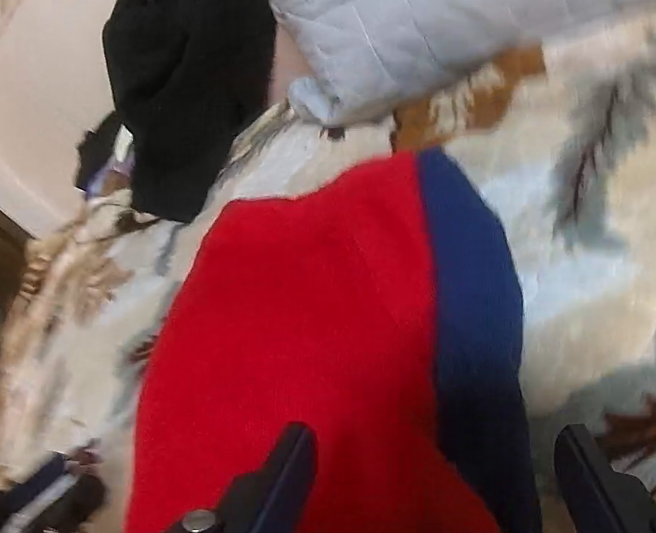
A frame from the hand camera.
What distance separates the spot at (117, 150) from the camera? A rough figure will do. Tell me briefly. Looking through the camera, the spot at (117, 150) is about 29 inches away.
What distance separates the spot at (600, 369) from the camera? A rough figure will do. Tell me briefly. Looking through the camera, the spot at (600, 369) is about 6 inches away.
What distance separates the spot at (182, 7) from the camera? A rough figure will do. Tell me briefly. Looking through the camera, the spot at (182, 7) is about 19 inches away.
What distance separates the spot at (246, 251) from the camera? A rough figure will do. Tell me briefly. Looking through the camera, the spot at (246, 251) is about 11 inches away.
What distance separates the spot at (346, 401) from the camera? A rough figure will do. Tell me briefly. Looking through the camera, the spot at (346, 401) is about 6 inches away.
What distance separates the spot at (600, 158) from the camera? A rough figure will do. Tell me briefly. Looking through the camera, the spot at (600, 158) is about 8 inches away.
